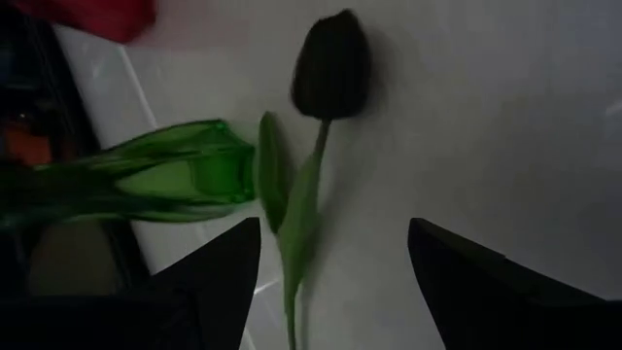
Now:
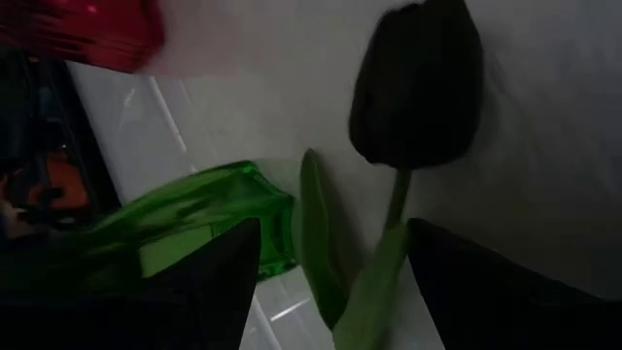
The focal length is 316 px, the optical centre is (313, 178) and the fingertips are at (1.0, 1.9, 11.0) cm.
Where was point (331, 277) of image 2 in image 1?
[277, 201]
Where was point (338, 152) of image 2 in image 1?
[284, 112]
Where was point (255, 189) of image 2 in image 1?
[225, 139]
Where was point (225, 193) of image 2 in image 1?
[202, 139]
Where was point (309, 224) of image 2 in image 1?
[262, 162]
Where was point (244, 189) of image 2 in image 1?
[216, 137]
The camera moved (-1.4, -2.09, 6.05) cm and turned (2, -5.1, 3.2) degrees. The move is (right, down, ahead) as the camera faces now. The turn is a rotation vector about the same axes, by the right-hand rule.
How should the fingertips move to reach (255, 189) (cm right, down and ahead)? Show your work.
Match in image 1: (225, 139)
Lens distortion: small
Corrected for the turn = (225, 139) rotated by (-2, 5.1, -3.2) degrees = (253, 155)
Shift in y = 155 - 189 = -34 px
Pixels from centre = 155 - 178 = -23 px
Depth = (focal length · move down - pixels from centre · move ahead) / shift = (316 · (-2.09) - (-23) · 6.05) / (-34) = (-660.44 - (-139.15)) / (-34) = -521.29 / (-34) = 15.3 cm
Right of the camera = (x - centre x) · depth / focal length = (255 - 313) · 15.3 / 316 = -2.8 cm
Down from the camera = (y - centre y) · depth / focal length = (189 - 178) · 15.3 / 316 = 0.5 cm
Offset = (right, down, depth) - fingertips = (-2.8, 0.5, 15.3) - (1.0, 1.9, 11.0) = (-3.8, -1.4, 4.3) cm
Between the fingers? no
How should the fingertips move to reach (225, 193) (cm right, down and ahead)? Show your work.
Match in image 1: (202, 139)
Lens distortion: small
Corrected for the turn = (202, 139) rotated by (-2, 5.1, -3.2) degrees = (231, 156)
Shift in y = 156 - 193 = -37 px
Pixels from centre = 156 - 178 = -22 px
Depth = (focal length · move down - pixels from centre · move ahead) / shift = (316 · (-2.09) - (-22) · 6.05) / (-37) = (-660.44 - (-133.1)) / (-37) = -527.34 / (-37) = 14.3 cm
Right of the camera = (x - centre x) · depth / focal length = (225 - 313) · 14.3 / 316 = -4.0 cm
Down from the camera = (y - centre y) · depth / focal length = (193 - 178) · 14.3 / 316 = 0.7 cm
Offset = (right, down, depth) - fingertips = (-4.0, 0.7, 14.3) - (1.0, 1.9, 11.0) = (-5.0, -1.2, 3.3) cm
Between the fingers? no
